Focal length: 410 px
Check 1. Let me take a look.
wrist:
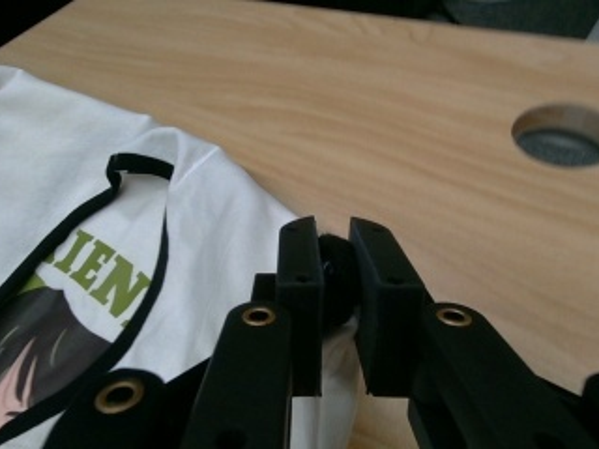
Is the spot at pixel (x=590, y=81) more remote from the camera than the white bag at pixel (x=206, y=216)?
yes
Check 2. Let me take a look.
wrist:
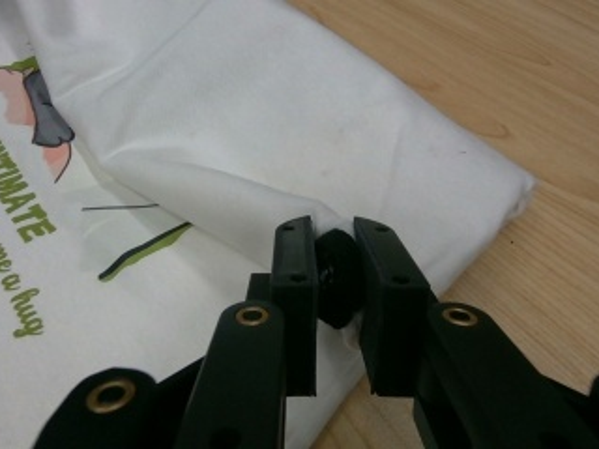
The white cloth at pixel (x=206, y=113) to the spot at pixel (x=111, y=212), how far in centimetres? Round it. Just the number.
6
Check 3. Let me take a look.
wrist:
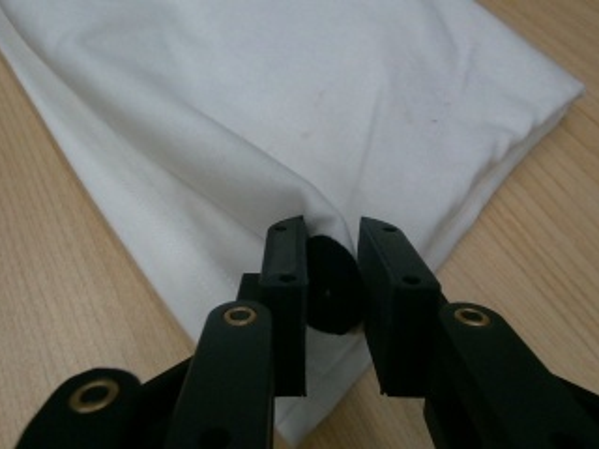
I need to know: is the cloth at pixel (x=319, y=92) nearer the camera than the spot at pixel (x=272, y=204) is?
no
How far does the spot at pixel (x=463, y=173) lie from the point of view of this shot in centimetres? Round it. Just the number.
15
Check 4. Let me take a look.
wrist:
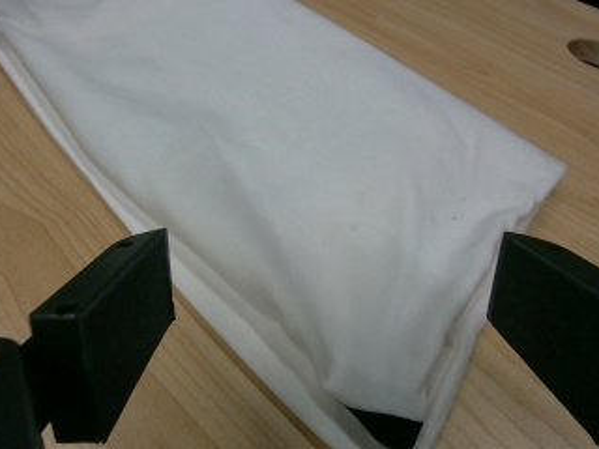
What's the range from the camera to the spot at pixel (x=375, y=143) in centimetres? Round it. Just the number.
20
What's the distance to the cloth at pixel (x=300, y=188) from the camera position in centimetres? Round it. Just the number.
19
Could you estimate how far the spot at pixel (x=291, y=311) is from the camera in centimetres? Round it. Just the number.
15
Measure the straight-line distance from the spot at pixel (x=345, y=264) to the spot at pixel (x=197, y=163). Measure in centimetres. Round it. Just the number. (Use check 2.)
9
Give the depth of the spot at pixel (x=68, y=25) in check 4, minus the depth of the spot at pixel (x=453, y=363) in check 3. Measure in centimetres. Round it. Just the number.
20
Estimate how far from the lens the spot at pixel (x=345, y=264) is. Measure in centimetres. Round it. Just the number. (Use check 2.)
9
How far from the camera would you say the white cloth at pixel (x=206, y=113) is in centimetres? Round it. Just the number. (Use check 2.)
17
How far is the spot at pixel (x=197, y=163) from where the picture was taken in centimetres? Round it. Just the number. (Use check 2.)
16
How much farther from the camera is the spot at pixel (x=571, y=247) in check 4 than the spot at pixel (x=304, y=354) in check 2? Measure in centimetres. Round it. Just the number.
12
